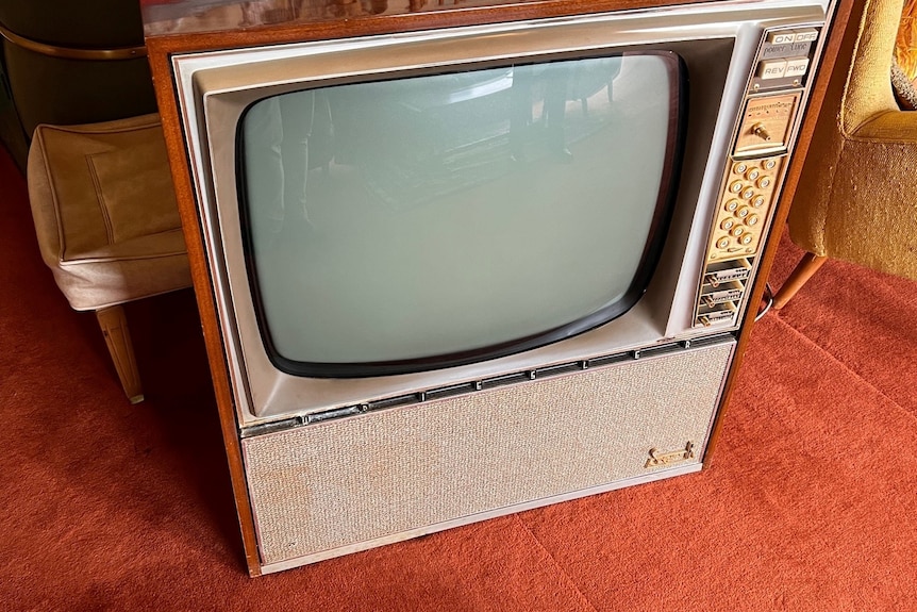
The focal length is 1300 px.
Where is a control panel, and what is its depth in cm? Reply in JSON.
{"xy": [754, 174], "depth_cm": 148.7}
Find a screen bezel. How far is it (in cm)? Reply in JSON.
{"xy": [513, 344], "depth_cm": 159.7}
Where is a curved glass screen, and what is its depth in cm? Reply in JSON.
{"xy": [455, 209], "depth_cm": 141.9}
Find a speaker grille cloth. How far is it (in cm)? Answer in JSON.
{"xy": [477, 453], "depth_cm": 168.1}
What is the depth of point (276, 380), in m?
1.510
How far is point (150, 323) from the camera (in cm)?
217.4
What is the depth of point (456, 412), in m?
1.607
